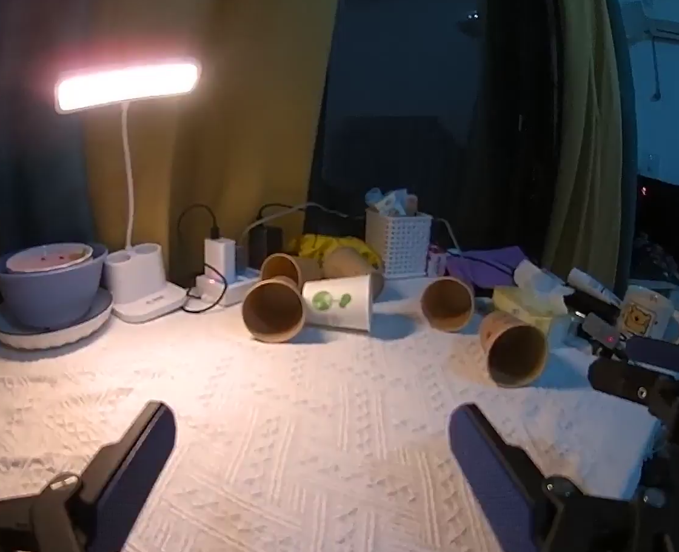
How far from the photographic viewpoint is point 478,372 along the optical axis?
1.271ft

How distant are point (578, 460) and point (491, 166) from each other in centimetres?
113.1

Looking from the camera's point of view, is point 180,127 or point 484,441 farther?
point 180,127

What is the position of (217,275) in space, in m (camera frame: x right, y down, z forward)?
(-0.173, -0.003, 0.513)

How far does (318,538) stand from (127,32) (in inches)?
22.01

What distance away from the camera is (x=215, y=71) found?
1.523ft

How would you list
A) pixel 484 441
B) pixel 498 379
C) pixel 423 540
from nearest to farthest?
pixel 484 441, pixel 423 540, pixel 498 379

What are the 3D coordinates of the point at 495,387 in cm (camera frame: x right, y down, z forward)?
(16.8, 11.4, 35.9)

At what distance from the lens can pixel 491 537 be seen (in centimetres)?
18.2

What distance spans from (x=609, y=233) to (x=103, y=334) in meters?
1.370

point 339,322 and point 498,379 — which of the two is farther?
point 339,322

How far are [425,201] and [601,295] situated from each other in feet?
1.843

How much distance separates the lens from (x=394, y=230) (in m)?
0.644

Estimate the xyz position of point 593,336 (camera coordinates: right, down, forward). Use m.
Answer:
(0.354, 0.073, 0.422)

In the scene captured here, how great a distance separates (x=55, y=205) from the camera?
391mm

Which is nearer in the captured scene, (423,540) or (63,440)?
(423,540)

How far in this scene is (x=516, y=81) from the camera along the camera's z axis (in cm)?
105.5

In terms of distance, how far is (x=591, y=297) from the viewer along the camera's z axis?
0.555 meters

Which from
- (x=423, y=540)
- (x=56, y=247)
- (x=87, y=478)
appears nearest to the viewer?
(x=87, y=478)

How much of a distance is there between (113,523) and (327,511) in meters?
0.177

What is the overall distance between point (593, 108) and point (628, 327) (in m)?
0.897

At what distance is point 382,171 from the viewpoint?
0.854 m

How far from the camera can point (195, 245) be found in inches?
21.09
